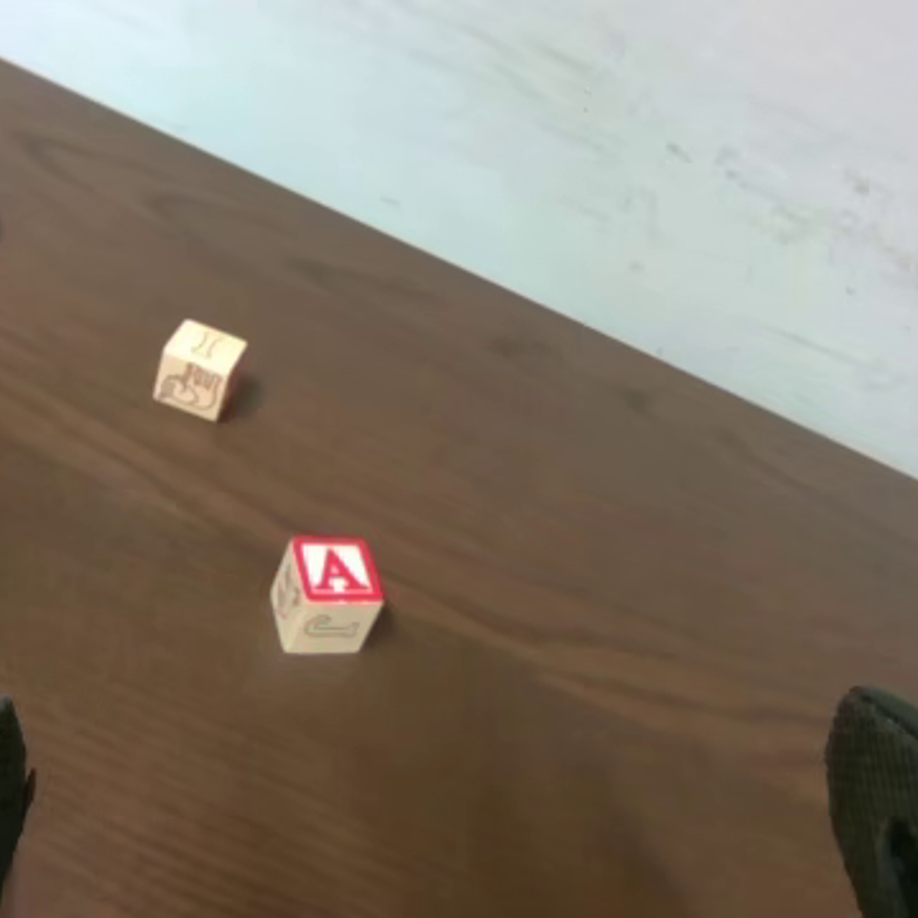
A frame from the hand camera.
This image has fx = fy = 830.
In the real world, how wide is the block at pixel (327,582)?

0.042 m.

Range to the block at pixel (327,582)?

0.289 m.

